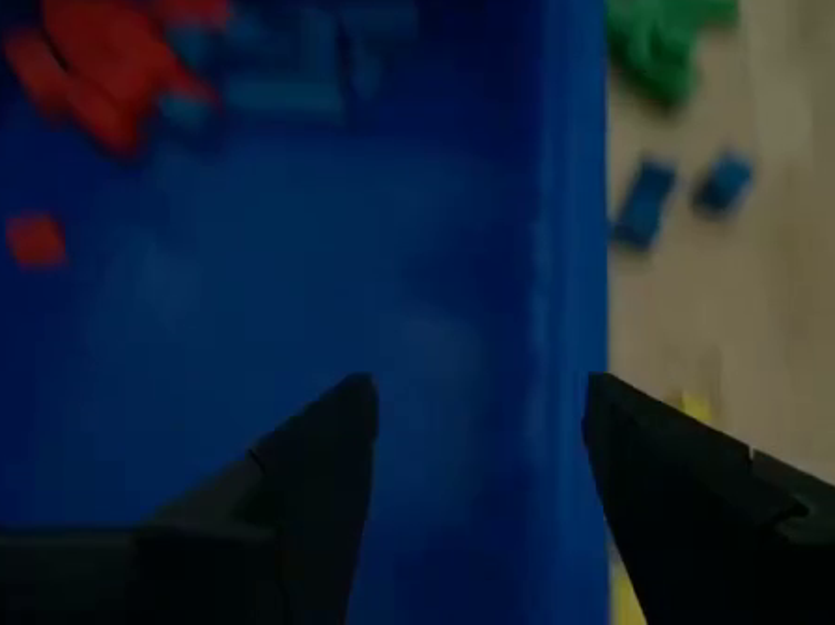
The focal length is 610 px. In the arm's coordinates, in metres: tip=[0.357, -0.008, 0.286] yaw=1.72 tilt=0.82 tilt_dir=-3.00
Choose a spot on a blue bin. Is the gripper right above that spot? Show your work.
Blue bin: pixel (301, 254)
Where the gripper would land: (444, 540)
Error right in the image ≈ -0.098 m
Error up in the image ≈ 0.187 m
Image right, in the arm's axes = (cos(yaw), sin(yaw)) = (cos(1.72), sin(1.72)) = (-0.149, 0.989)
Image up, in the arm's axes = (-sin(yaw), cos(yaw)) = (-0.989, -0.149)
Move = error right × image right + error up × image up = -0.098 × (-0.149, 0.989) + 0.187 × (-0.989, -0.149) = (-0.170, -0.125) m
Goal = tip + move = (0.357, -0.008) + (-0.170, -0.125) = (0.187, -0.133) m
Distance to move = √((-0.170)² + (-0.125)²) = 0.211 m
Lined up (within 0.02 m)? 0.211 ≥ 0.02, so no
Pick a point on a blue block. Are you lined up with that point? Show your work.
Blue block: pixel (637, 222)
Where the gripper would land: (444, 540)
Error right in the image ≈ 0.139 m
Error up in the image ≈ 0.205 m
Image right, in the arm's axes = (cos(yaw), sin(yaw)) = (cos(1.72), sin(1.72)) = (-0.149, 0.989)
Image up, in the arm's axes = (-sin(yaw), cos(yaw)) = (-0.989, -0.149)
Move = error right × image right + error up × image up = 0.139 × (-0.149, 0.989) + 0.205 × (-0.989, -0.149) = (-0.223, 0.107) m
Goal = tip + move = (0.357, -0.008) + (-0.223, 0.107) = (0.134, 0.099) m
Distance to move = √((-0.223)² + 0.107²) = 0.247 m
Lined up (within 0.02 m)? 0.247 ≥ 0.02, so no
